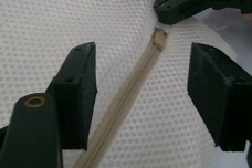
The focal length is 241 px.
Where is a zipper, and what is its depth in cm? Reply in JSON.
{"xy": [123, 103], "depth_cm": 16.1}
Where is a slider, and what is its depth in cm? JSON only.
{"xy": [157, 38], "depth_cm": 19.3}
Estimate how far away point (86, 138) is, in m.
0.084
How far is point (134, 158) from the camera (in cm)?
14.7
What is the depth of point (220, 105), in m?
0.080
